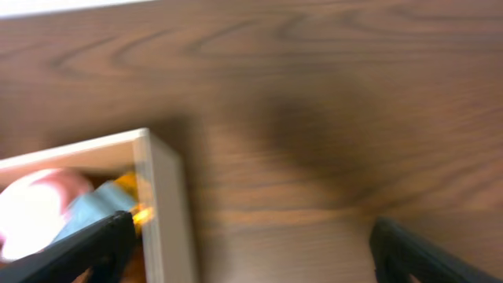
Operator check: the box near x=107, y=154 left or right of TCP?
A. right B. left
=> B.
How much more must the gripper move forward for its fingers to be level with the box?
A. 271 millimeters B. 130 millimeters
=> B.
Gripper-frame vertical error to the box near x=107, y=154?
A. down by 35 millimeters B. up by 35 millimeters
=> A.
